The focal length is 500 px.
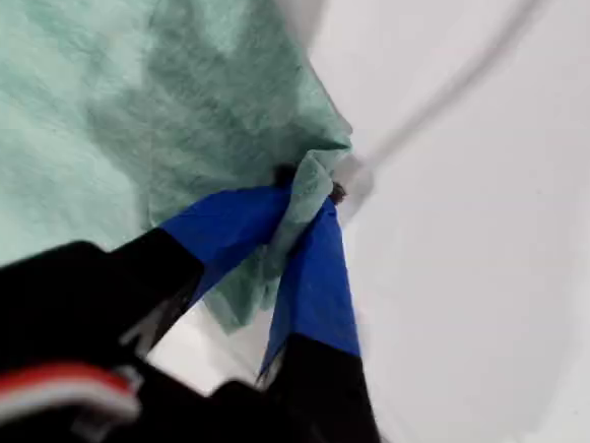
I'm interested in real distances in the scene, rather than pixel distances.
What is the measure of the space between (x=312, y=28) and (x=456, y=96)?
4.4 cm

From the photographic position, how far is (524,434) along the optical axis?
0.212 metres

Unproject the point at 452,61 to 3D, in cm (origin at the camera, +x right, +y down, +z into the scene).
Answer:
(4.2, -4.3, 13.5)

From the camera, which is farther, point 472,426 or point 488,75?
point 472,426

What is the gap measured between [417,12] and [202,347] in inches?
6.99

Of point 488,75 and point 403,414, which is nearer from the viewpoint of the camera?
point 488,75

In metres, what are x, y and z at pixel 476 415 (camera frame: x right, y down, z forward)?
(0.077, 0.082, 0.212)

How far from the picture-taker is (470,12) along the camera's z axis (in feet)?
0.419

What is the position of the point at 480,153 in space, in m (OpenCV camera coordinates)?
(0.055, -0.020, 0.148)

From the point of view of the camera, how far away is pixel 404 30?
0.438 ft

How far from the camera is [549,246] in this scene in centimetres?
15.9

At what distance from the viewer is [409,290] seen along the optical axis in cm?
18.2

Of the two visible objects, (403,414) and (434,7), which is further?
(403,414)

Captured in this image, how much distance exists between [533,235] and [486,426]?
0.331 ft

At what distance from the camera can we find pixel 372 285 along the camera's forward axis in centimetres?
18.5

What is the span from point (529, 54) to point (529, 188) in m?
0.040

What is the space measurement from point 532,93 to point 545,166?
0.88 inches

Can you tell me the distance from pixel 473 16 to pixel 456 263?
0.080 m

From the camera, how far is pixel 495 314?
18.0 cm

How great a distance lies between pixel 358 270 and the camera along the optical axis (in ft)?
0.597

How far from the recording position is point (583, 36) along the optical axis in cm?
12.5
